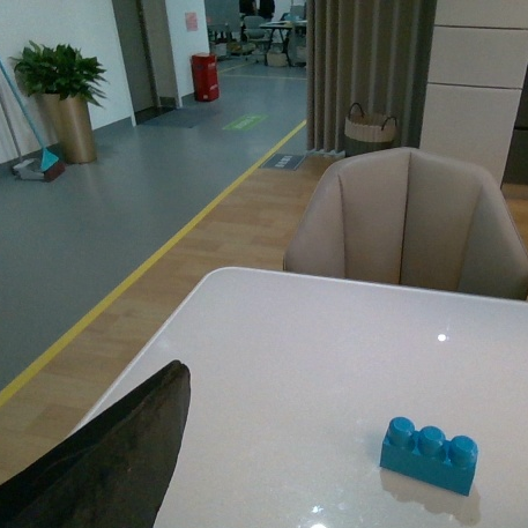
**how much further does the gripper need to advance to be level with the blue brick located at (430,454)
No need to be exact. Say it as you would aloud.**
Twenty-three centimetres

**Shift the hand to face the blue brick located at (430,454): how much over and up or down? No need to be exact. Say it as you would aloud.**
Nine centimetres to the right and thirty centimetres down

